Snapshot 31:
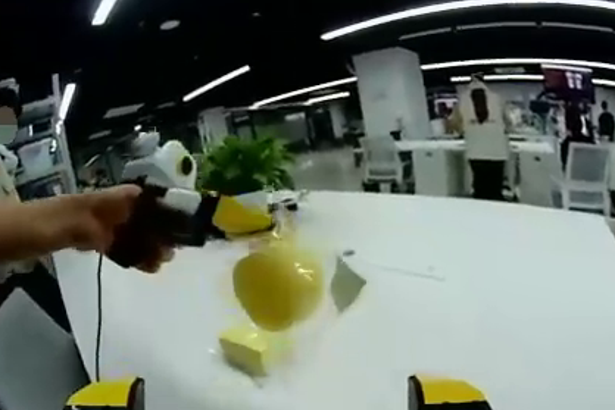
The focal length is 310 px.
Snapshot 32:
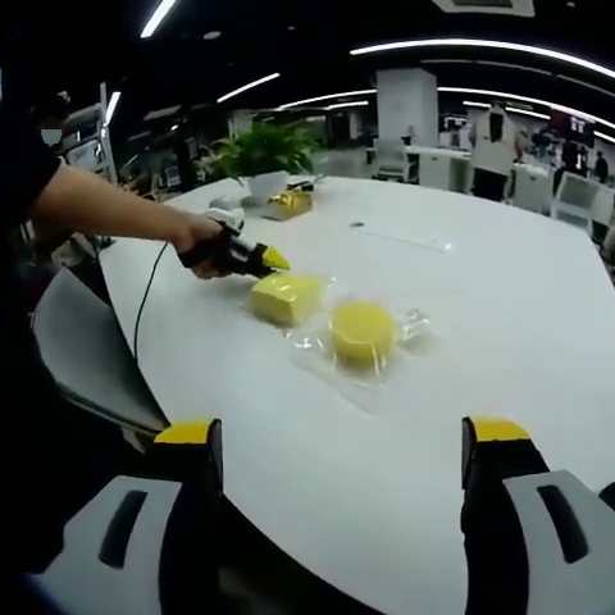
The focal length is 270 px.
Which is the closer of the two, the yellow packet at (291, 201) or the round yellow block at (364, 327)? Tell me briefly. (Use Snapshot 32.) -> The round yellow block.
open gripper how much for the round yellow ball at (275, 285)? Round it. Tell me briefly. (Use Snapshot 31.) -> About 7 centimeters across.
